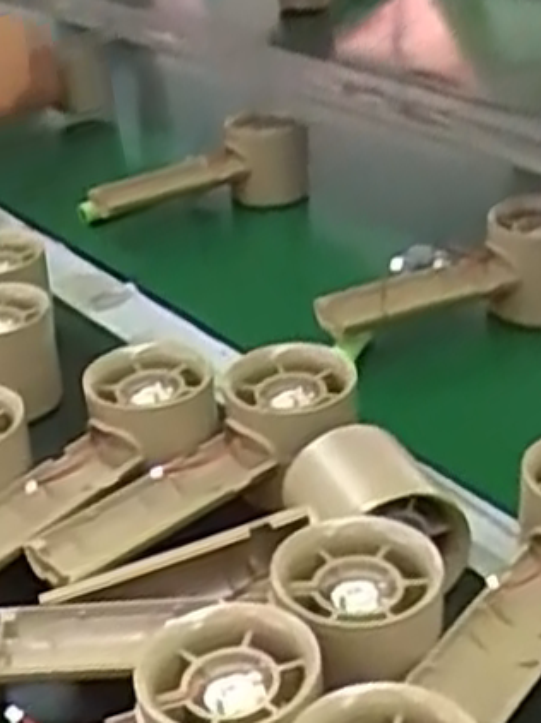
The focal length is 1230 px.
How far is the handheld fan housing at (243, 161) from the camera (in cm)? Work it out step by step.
Endpoints: (79, 204), (308, 184)
True size ≈ 15.8 cm
Apparent size = sqrt((308 - 79)^2 + (204 - 184)^2) = 230 px
Depth = focal length * true size / apparent size = 1230 * 15.8 / 230 = 84.5 cm
